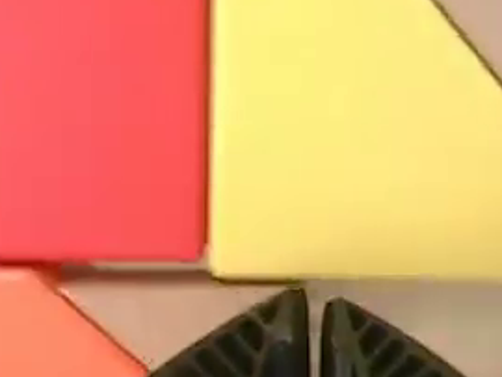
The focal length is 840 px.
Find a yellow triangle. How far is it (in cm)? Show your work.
Location: (372, 155)
Endpoints: (211, 195), (437, 11)
Span in pixels = √((437 - 211)² + (195 - 11)²) = 291 px
True span ≈ 4.1 cm
Depth = focal length × true span / span in pixels = 840 × 4.1 / 291 = 11.8 cm
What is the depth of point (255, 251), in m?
0.12
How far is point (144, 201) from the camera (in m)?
0.12
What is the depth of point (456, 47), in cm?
11.8
